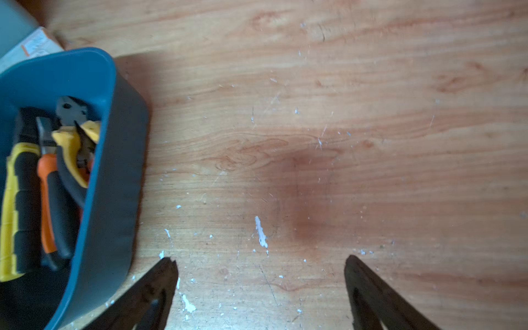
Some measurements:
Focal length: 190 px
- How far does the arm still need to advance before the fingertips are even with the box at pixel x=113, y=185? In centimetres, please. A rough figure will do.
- 8 cm
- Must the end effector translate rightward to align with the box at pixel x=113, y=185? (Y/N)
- N
